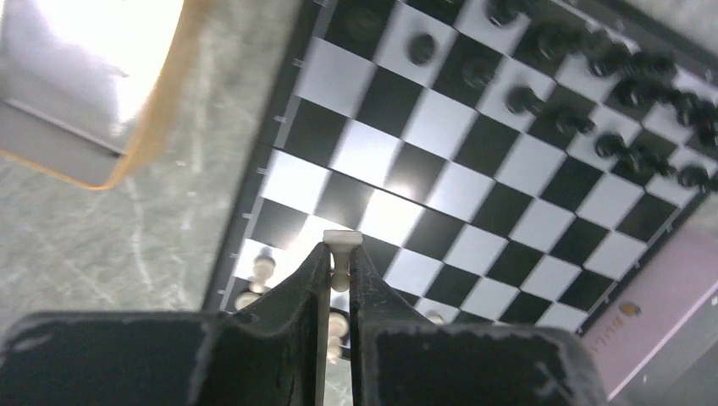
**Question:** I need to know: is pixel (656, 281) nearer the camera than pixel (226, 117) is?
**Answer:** No

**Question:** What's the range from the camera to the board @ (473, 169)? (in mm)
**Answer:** 219 mm

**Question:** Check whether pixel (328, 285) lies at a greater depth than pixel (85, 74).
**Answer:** No

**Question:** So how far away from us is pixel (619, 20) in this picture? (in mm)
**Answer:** 187 mm

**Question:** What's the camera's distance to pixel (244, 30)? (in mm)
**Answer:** 196 mm

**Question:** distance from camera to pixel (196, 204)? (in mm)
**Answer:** 240 mm

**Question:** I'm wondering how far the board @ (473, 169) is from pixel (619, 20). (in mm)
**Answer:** 104 mm

